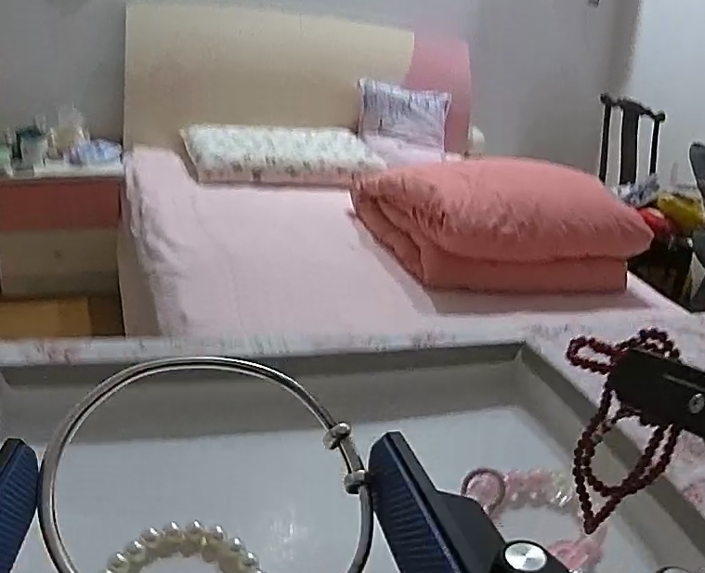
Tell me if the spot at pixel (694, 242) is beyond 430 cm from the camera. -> No
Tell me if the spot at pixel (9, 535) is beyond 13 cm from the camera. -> No
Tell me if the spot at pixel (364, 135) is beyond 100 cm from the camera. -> Yes
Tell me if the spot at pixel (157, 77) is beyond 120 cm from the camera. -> Yes
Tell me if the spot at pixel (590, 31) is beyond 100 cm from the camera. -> Yes
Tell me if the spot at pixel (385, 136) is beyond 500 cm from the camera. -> No
